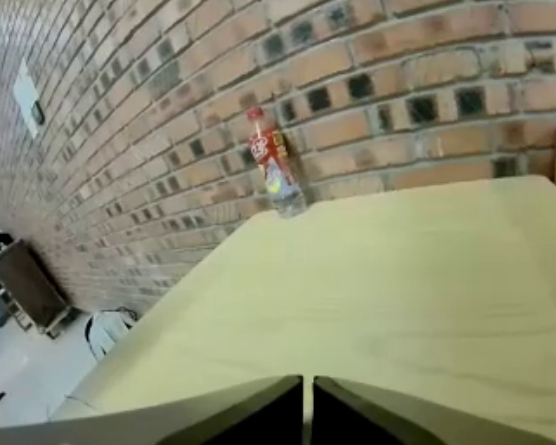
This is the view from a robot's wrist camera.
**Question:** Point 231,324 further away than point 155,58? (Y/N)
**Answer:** N

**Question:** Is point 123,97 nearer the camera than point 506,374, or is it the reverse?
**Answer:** point 506,374

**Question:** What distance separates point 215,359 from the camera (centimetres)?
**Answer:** 23.5

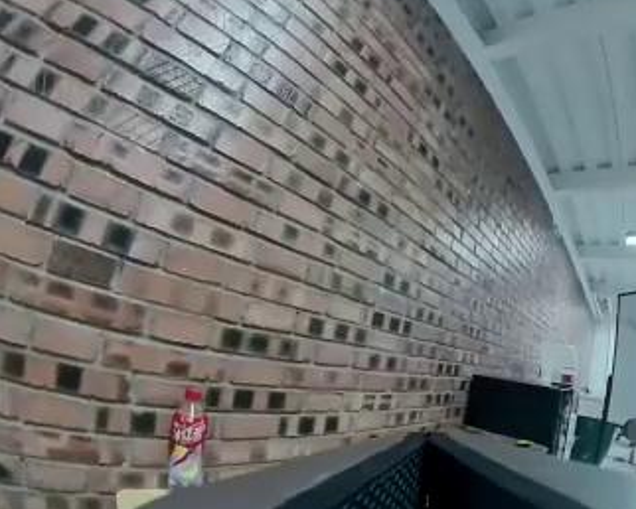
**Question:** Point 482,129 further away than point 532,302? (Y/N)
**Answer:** N

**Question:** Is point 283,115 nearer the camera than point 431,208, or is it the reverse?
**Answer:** point 283,115

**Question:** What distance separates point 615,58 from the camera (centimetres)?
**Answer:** 103.4

